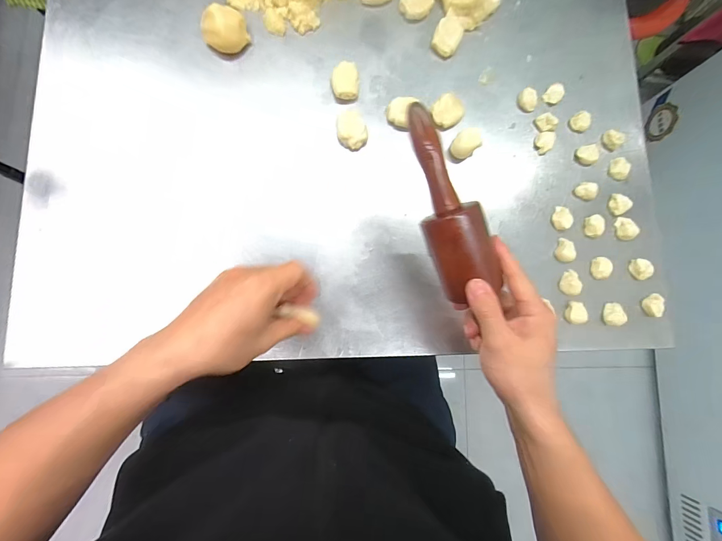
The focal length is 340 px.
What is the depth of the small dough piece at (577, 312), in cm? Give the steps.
Edges: (564, 313), (588, 313)
True span ≈ 3.0 cm
Span in pixels = 588 - 564 = 24 px
Depth = focal length * true span / span in pixels = 340 * 3.0 / 24 = 42.5 cm
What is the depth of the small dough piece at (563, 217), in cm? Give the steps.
Edges: (562, 206), (562, 231)
True span ≈ 3.3 cm
Span in pixels = 231 - 206 = 25 px
Depth = focal length * true span / span in pixels = 340 * 3.3 / 25 = 44.9 cm
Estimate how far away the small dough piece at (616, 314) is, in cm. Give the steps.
Edges: (602, 315), (627, 315)
True span ≈ 3.3 cm
Span in pixels = 627 - 602 = 25 px
Depth = focal length * true span / span in pixels = 340 * 3.3 / 25 = 44.9 cm
